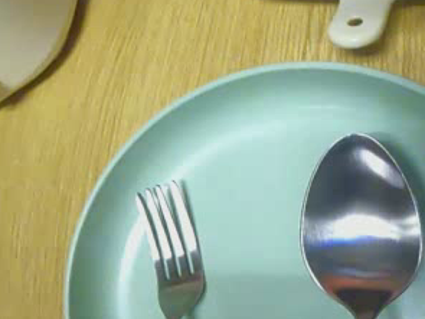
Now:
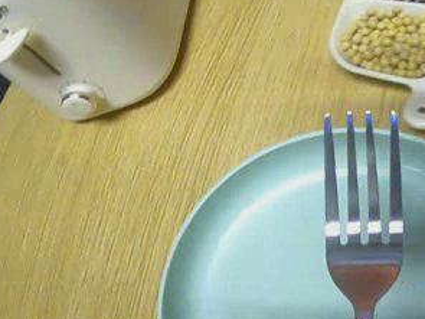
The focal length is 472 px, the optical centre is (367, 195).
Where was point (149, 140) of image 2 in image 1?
[51, 119]
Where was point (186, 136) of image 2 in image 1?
[88, 106]
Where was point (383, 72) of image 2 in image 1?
out of view
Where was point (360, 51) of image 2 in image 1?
out of view
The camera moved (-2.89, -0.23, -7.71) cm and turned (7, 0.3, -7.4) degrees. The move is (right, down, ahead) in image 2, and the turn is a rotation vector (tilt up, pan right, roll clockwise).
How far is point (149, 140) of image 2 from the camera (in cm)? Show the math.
In image 1: (51, 119)
Lens distortion: too large to triangulate
Depth: about 33.3 cm
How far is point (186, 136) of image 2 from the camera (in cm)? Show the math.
In image 1: (88, 106)
Lens distortion: too large to triangulate
Depth: about 32.7 cm
